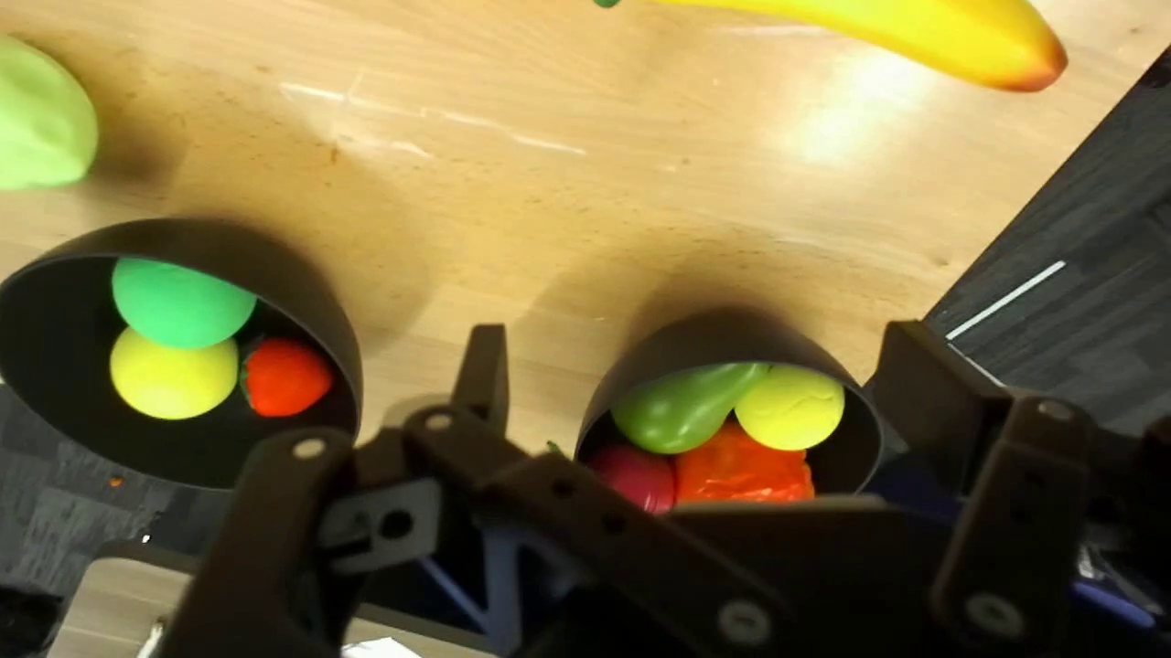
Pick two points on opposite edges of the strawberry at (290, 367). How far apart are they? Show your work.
Physical span ~ 4.4 cm
Edge pixels: (290, 339), (290, 417)
Apparent span = 417 - 339 = 78 px
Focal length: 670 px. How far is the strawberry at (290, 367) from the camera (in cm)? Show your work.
Depth = focal length * physical span / apparent span = 670 * 4.4 / 78 = 37.8 cm
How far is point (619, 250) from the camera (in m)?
0.34
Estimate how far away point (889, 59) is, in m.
0.28
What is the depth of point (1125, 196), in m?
1.21
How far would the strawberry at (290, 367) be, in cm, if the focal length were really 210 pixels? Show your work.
Depth = focal length * physical span / apparent span = 210 * 4.4 / 78 = 11.8 cm
